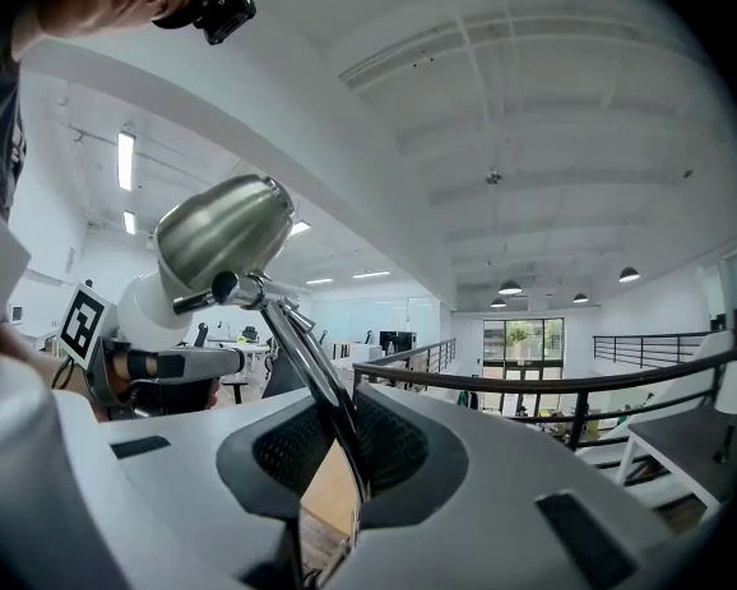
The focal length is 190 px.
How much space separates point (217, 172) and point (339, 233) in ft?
10.292

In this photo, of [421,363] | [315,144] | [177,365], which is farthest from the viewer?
[421,363]

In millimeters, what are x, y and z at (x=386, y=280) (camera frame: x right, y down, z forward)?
(615, -466, 6368)

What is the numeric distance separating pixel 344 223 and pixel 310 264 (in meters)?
5.529

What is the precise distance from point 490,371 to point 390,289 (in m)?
5.554

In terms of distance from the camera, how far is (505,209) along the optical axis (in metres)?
3.362

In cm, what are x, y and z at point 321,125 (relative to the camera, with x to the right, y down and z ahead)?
(-30.1, -119.6, 106.8)

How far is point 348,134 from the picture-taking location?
53.00 inches

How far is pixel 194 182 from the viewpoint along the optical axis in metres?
2.193

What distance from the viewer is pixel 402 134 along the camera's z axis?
6.807 feet

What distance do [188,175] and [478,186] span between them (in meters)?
4.861

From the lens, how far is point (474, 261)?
5842mm

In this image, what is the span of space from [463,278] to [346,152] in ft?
22.972

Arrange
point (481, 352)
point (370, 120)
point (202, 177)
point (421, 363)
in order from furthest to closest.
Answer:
point (481, 352) > point (421, 363) > point (202, 177) > point (370, 120)

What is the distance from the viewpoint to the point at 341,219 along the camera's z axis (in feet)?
5.019

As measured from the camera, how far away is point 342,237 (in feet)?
16.608

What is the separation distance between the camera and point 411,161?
235.1 cm

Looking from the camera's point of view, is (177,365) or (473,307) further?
(473,307)

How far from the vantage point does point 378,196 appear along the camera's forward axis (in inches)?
68.79

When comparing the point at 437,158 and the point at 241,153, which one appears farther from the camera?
the point at 437,158

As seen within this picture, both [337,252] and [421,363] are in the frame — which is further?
[337,252]

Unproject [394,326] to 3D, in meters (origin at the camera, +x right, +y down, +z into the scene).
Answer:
(0.822, 0.994, 5.969)

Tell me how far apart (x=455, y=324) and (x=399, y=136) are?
729.2cm
